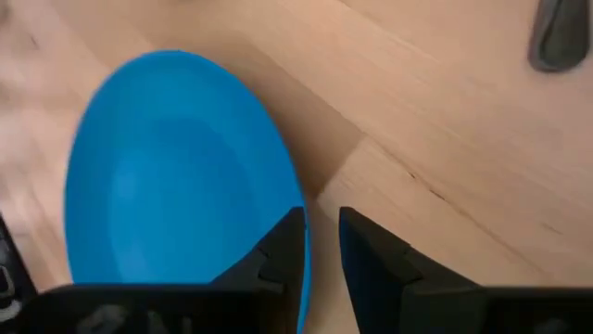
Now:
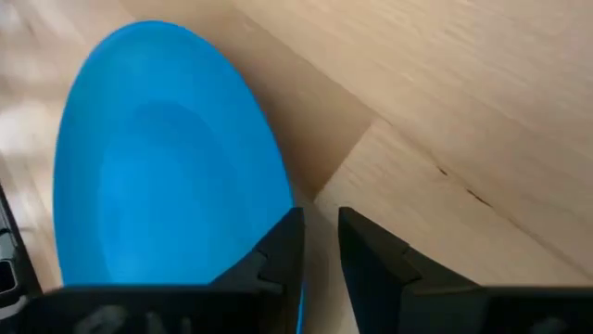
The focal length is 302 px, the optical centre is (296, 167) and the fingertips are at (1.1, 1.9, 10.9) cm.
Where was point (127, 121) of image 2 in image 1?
[145, 132]
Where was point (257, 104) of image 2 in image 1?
[271, 123]
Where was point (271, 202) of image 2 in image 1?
[279, 203]
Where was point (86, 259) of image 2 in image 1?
[97, 257]
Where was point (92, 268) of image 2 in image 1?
[102, 266]
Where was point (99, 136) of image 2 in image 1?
[114, 145]
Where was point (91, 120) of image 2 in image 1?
[107, 130]
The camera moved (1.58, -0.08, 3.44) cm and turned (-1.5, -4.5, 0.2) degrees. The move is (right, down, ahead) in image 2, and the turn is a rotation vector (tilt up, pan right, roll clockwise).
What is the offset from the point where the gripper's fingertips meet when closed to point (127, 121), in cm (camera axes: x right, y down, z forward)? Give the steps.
Same point in image 1: (145, 132)
Lens distortion: small
With the camera's turn undone = (145, 132) rotated by (1.5, 4.5, -0.2) degrees = (173, 126)
Disparity in x = 173 - 127 = 46 px
Pixels from centre = 173 - 296 = -123 px
Depth = (focal length * move right - pixels from centre * move ahead) / disparity = (302 * 1.58 - (-123) * 3.44) / 46 = (477.16 - (-423.12)) / 46 = 900.28 / 46 = 19.6 cm
Right of the camera = (x - centre x) * depth / focal length = (127 - 296) * 19.6 / 302 = -11.0 cm
Down from the camera = (y - centre y) * depth / focal length = (121 - 167) * 19.6 / 302 = -3.0 cm
From the fingertips = (right, down, depth) - fingertips = (-11.0, -3.0, 19.6) - (1.1, 1.9, 10.9) = (-12.1, -4.9, 8.7) cm
Between the fingers? no
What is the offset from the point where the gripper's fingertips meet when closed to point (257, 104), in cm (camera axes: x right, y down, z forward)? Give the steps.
Same point in image 1: (271, 123)
Lens distortion: small
With the camera's turn undone = (271, 123) rotated by (1.5, 4.5, -0.2) degrees = (295, 115)
Disparity in x = 295 - 257 = 38 px
Pixels from centre = 295 - 296 = -1 px
Depth = (focal length * move right - pixels from centre * move ahead) / disparity = (302 * 1.58 - (-1) * 3.44) / 38 = (477.16 - (-3.44)) / 38 = 480.6 / 38 = 12.6 cm
Right of the camera = (x - centre x) * depth / focal length = (257 - 296) * 12.6 / 302 = -1.6 cm
Down from the camera = (y - centre y) * depth / focal length = (104 - 167) * 12.6 / 302 = -2.6 cm
From the fingertips = (right, down, depth) - fingertips = (-1.6, -2.6, 12.6) - (1.1, 1.9, 10.9) = (-2.7, -4.5, 1.7) cm
Between the fingers? no
